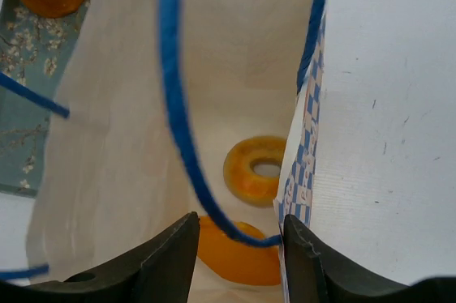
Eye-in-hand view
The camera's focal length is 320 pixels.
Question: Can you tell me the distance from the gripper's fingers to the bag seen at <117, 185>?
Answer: Approx. 33.3 centimeters.

